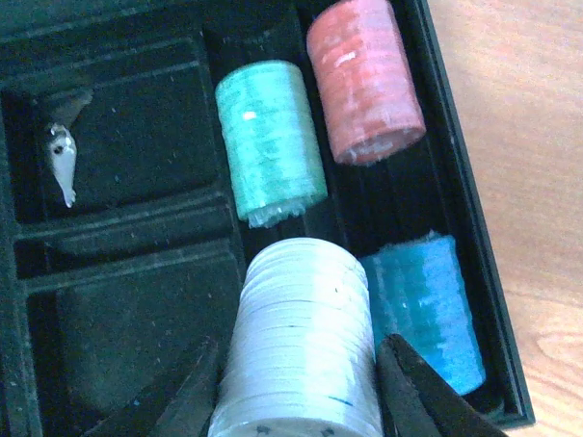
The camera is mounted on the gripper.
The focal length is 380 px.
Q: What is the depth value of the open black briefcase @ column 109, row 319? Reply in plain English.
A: About 17.8 cm from the camera.
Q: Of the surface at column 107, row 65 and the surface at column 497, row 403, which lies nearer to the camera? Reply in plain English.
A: Closer: the surface at column 497, row 403
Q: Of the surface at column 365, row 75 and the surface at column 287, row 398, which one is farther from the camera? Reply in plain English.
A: It's the surface at column 365, row 75.
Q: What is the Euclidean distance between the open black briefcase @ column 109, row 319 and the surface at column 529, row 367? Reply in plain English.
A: Estimated: 19.8 cm.
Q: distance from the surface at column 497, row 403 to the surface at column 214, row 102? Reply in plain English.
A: Roughly 16.6 cm in a straight line.
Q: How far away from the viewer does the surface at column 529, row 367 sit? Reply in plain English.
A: Estimated at 17.2 cm.
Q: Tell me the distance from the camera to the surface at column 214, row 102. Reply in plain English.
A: 16.5 cm from the camera.
